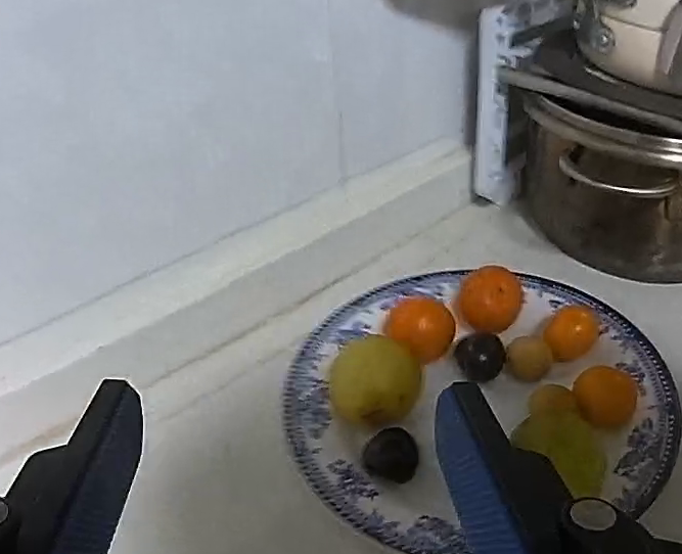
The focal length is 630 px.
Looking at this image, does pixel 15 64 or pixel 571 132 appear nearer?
pixel 15 64

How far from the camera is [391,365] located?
11.91 inches

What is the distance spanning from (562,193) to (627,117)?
0.072 m

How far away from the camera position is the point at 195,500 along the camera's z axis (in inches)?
11.39

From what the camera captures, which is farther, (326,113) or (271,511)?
(326,113)

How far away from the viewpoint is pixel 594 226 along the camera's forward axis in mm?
403

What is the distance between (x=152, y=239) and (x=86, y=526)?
0.869 feet

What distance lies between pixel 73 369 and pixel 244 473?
0.106 meters

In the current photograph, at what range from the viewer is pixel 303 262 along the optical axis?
398 millimetres

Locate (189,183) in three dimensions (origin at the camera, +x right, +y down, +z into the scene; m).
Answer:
(-0.082, -0.050, 0.332)

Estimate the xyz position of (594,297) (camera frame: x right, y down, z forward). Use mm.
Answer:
(162, 15, 379)

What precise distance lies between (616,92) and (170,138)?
272 mm

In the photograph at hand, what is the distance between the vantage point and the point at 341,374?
30.6cm

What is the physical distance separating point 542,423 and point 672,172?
0.189m

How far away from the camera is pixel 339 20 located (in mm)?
356

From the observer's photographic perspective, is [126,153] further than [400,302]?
No

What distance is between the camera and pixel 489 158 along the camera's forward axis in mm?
464

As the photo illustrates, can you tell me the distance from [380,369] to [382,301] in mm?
96

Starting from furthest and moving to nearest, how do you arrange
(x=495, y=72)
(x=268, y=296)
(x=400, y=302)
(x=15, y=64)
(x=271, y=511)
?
(x=495, y=72) → (x=268, y=296) → (x=400, y=302) → (x=271, y=511) → (x=15, y=64)

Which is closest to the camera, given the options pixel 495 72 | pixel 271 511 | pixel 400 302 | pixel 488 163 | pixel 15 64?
pixel 15 64

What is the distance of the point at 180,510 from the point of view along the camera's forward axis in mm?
284

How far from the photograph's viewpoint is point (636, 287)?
0.406 metres

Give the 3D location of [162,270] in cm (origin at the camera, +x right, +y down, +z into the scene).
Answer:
(-10.0, -0.3, 34.4)
